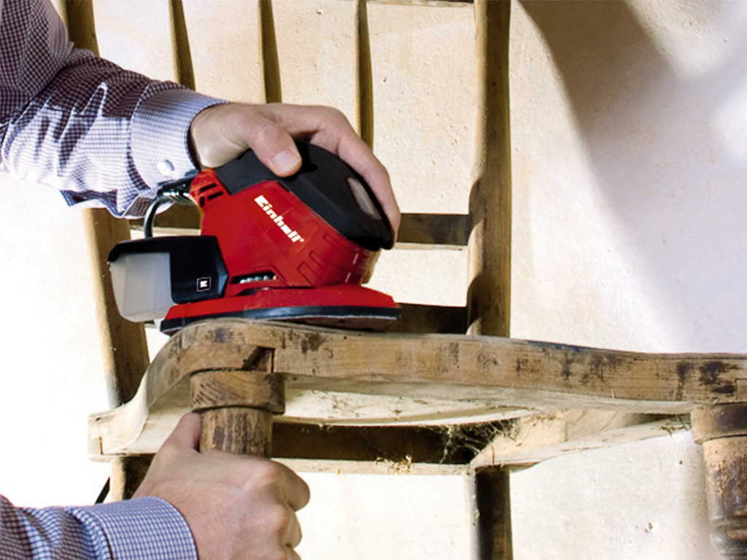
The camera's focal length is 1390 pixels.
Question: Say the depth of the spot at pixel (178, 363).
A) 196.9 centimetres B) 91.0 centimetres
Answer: B

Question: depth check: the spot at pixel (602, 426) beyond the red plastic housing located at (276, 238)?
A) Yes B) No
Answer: A

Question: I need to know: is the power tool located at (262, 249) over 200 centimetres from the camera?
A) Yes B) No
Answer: B

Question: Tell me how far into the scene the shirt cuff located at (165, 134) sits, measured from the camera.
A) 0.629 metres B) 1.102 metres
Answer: B

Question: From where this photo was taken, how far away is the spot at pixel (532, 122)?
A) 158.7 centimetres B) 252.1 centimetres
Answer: A

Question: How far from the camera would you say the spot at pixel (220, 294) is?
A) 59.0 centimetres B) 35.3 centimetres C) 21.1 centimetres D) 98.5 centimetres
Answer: D

